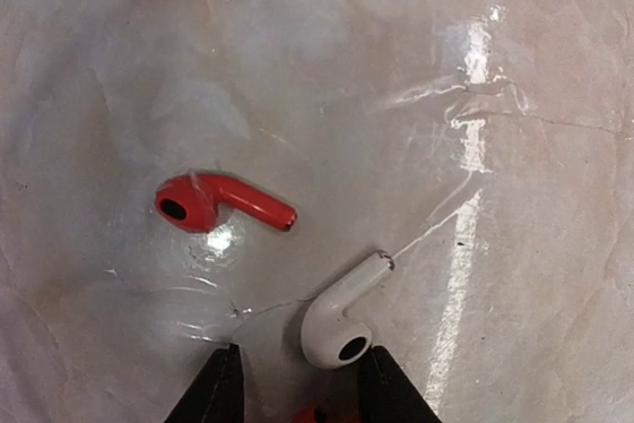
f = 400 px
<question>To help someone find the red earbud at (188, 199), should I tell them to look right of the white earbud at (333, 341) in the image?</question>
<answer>No.</answer>
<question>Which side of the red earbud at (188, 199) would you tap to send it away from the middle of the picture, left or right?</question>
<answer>Right.</answer>
